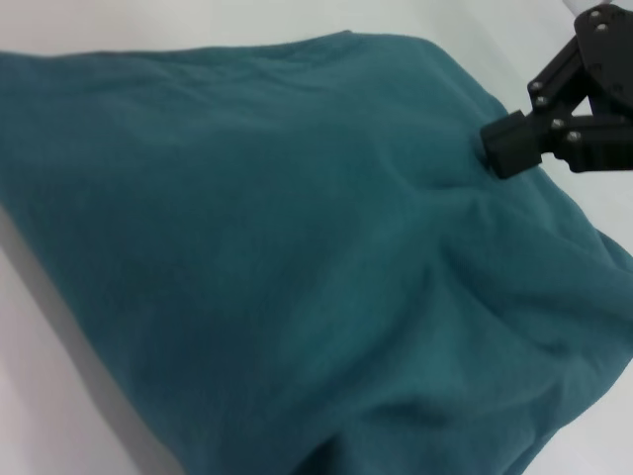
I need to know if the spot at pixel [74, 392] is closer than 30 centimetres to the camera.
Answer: yes
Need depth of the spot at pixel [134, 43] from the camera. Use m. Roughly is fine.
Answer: The spot at pixel [134, 43] sits about 0.27 metres away.
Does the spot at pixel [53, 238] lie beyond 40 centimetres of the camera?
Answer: no
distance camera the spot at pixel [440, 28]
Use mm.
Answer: The camera is 472 millimetres from the spot at pixel [440, 28].
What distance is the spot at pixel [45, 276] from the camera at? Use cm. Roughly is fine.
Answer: 19 centimetres or so.
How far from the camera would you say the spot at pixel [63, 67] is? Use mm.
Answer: Depth: 226 millimetres.
